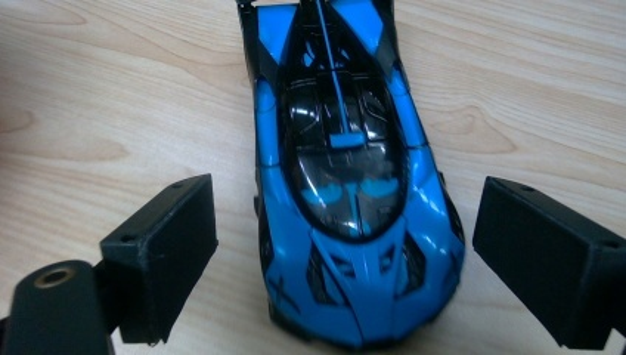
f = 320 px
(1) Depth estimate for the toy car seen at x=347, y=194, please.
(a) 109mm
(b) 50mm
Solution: a
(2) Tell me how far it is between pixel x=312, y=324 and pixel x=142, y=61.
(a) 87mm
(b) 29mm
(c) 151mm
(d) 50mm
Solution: c
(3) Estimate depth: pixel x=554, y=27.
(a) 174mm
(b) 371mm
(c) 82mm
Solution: a
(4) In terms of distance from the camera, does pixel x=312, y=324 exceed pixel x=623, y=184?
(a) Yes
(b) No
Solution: b
